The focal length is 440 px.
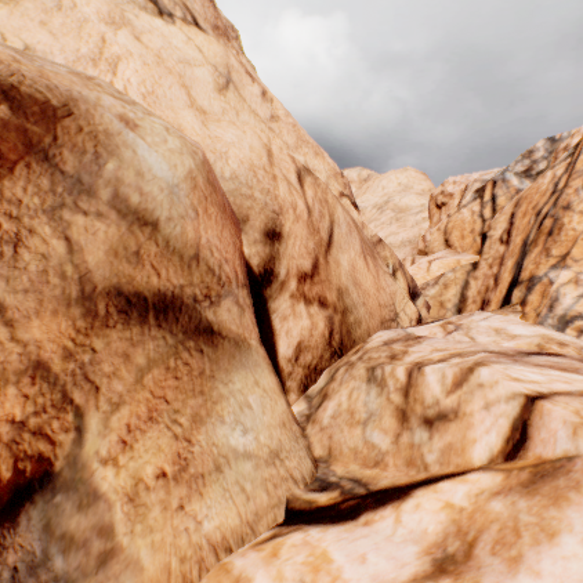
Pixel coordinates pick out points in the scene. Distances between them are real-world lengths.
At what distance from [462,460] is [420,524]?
0.96 meters

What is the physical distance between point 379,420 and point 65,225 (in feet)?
12.8

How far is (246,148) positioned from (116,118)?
3727 mm

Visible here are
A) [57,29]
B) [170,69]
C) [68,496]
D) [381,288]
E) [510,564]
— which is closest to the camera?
[510,564]

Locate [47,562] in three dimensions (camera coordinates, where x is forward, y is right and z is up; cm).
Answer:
(323, -158, -179)

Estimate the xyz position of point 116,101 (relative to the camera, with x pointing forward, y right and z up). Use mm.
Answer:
(4925, -1822, 2038)

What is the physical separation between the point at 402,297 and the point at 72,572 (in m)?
8.60

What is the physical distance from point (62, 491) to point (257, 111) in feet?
29.3

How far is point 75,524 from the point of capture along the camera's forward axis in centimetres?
340

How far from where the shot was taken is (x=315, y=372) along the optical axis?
777cm

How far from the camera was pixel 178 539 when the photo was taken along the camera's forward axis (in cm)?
385

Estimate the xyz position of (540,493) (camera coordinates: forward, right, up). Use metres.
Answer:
(2.90, 1.73, -1.40)

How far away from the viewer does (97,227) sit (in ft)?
14.6

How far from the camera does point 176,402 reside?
14.9ft

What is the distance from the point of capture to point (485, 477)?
3.40 m

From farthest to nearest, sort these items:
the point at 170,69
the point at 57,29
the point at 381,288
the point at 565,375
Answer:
the point at 381,288 → the point at 170,69 → the point at 57,29 → the point at 565,375

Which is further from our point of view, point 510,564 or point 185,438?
point 185,438

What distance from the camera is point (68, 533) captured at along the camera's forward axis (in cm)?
335

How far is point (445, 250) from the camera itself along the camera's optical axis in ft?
112

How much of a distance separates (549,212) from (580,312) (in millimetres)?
6356

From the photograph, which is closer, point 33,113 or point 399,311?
point 33,113

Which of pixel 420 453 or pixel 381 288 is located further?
pixel 381 288

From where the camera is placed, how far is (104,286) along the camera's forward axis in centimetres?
434
